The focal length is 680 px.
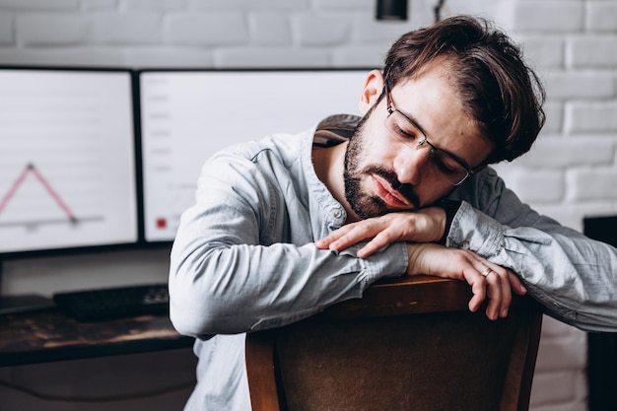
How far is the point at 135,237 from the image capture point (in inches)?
69.5

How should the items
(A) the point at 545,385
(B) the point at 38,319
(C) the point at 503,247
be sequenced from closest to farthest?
(C) the point at 503,247
(B) the point at 38,319
(A) the point at 545,385

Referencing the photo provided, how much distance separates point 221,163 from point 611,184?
3.79 feet

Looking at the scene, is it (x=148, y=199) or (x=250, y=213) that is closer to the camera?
(x=250, y=213)

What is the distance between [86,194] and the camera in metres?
1.70

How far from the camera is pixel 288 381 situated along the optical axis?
0.91 metres

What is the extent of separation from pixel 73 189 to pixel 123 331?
428mm

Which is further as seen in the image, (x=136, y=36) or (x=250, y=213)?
(x=136, y=36)

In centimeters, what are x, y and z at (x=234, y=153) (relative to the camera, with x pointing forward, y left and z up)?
(122, 13, 9)

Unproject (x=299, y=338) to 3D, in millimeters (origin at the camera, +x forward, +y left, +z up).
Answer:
(883, 12, -172)

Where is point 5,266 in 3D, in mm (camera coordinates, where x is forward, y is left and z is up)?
(1778, 790, -159)

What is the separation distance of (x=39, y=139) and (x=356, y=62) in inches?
35.9

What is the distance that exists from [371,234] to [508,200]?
476mm

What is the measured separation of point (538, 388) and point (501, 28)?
972 millimetres

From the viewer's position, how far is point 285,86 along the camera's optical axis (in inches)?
71.5

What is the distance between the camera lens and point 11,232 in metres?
1.65

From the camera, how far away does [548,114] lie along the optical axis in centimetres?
176

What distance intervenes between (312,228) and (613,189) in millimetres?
1014

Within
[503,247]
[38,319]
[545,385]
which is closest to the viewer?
[503,247]

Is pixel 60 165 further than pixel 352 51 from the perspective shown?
No

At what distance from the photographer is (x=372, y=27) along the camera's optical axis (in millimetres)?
2027

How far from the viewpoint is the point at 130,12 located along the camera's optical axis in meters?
1.82

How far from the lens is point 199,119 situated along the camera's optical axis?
1.76 metres
